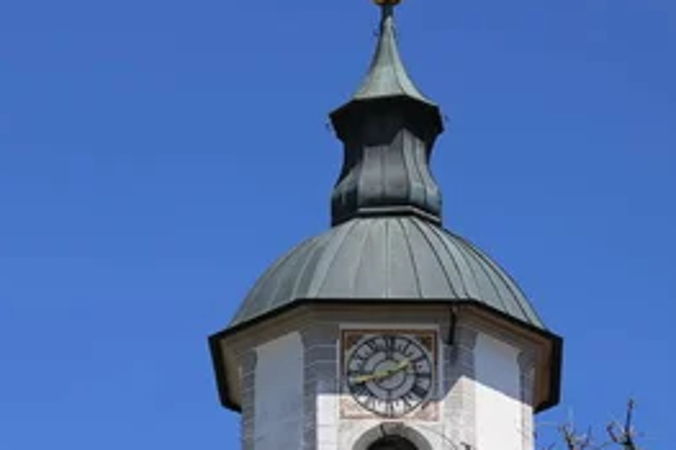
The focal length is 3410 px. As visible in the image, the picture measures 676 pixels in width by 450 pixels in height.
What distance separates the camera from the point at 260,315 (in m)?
31.7

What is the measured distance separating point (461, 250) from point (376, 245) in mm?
827

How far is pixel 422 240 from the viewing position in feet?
107

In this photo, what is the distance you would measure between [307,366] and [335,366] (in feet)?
0.88

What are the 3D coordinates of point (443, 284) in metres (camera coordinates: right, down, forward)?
(0.98, 0.55, 31.62)

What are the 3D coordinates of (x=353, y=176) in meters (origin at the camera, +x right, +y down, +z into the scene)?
(0.15, -0.49, 34.09)

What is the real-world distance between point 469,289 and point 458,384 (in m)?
1.00

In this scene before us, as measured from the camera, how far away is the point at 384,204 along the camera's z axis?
33.5 m

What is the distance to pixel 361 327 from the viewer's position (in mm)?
31372

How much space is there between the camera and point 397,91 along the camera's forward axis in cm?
3454

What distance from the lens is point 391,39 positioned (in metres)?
35.6

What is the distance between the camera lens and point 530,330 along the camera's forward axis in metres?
31.9

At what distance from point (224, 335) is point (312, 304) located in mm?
1204

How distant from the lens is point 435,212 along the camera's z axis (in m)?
33.8

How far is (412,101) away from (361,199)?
1428mm

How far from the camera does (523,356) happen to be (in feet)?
105

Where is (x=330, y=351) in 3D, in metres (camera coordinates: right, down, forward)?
(-0.07, 1.16, 31.27)

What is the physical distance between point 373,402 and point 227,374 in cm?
195
